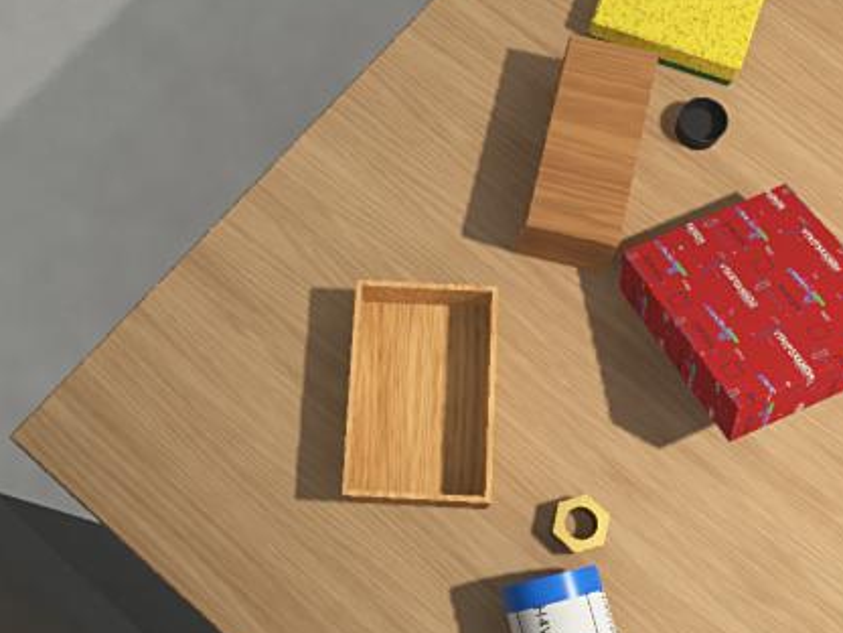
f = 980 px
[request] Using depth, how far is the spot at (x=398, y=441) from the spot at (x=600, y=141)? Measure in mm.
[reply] 232
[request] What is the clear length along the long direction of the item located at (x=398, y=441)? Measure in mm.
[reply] 130
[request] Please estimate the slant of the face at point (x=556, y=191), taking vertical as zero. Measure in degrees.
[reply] 90
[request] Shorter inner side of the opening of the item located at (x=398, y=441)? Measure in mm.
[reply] 83
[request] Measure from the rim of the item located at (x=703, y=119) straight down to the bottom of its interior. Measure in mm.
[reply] 12
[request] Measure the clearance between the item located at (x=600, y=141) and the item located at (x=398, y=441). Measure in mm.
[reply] 40
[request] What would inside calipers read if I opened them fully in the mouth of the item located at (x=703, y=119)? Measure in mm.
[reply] 32
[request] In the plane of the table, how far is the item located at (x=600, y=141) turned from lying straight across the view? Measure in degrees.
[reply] 76
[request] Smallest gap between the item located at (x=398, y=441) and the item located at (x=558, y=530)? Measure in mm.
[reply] 42
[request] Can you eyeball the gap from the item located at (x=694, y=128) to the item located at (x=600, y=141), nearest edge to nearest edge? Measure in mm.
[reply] 26
